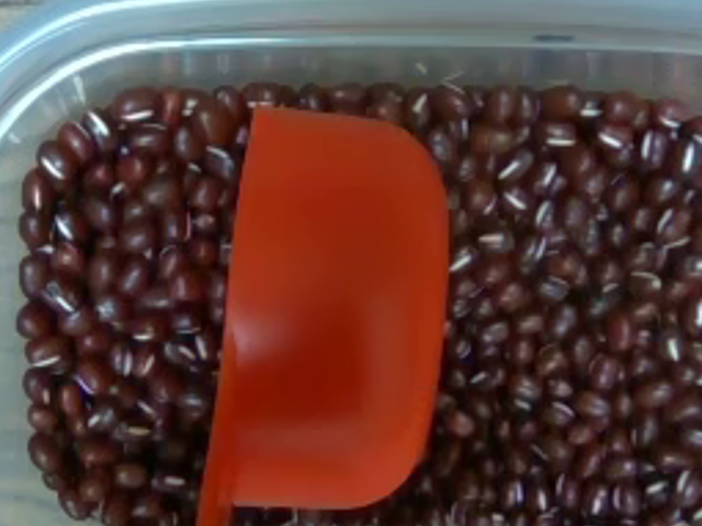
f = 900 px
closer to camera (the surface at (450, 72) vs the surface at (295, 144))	The surface at (295, 144)
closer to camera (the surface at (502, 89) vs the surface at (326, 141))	The surface at (326, 141)
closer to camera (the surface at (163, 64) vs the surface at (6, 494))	The surface at (163, 64)
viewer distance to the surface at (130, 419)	164 mm
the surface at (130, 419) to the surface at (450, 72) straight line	89 mm
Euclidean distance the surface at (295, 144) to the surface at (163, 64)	40 mm
